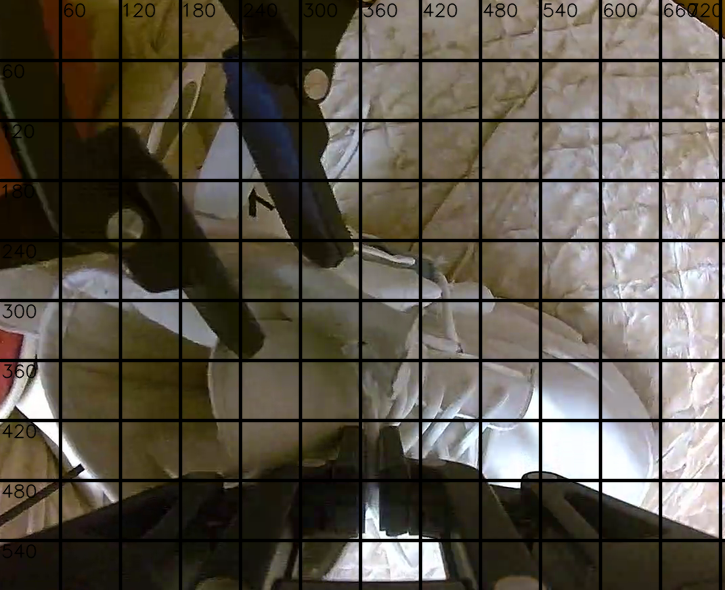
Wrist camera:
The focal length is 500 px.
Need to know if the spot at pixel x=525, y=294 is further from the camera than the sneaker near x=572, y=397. yes
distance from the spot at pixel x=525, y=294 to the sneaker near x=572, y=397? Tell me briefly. Somewhere around 7.0 centimeters.
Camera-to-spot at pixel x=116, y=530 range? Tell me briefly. It's 6.7 centimeters away.
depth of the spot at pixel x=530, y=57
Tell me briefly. Close to 27.4 centimeters.
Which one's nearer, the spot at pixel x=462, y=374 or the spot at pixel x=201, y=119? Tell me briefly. The spot at pixel x=462, y=374 is in front.
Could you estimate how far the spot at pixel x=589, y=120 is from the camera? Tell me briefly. About 27.3 centimeters.
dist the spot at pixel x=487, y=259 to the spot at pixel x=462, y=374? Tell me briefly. About 9.9 centimeters, straight-line.
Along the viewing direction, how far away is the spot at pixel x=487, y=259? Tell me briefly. 28.9 centimeters, roughly.
